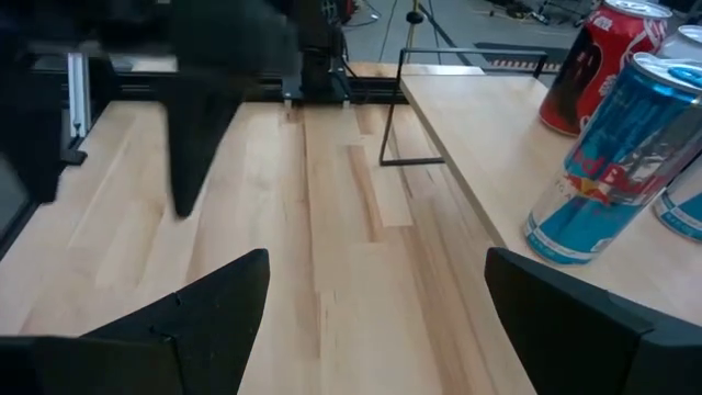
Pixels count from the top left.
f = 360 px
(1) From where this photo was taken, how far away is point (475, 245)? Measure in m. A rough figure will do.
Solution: About 0.45 meters.
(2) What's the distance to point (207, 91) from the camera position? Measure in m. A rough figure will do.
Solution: About 0.15 meters.
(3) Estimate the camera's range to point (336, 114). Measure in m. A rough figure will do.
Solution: About 0.65 meters.
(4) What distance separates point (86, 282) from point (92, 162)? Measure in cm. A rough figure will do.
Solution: About 21 centimeters.
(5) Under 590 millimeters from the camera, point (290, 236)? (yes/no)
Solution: Yes.
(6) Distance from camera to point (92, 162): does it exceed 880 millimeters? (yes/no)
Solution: No.
